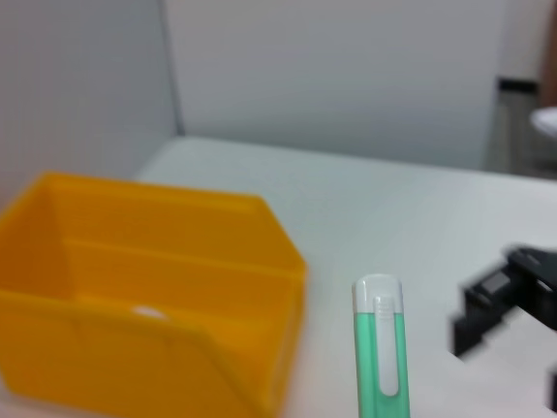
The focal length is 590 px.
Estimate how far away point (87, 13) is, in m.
0.579
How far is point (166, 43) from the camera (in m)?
0.737
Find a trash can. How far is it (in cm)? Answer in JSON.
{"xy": [131, 351], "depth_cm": 36.9}
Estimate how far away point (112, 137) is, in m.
0.651
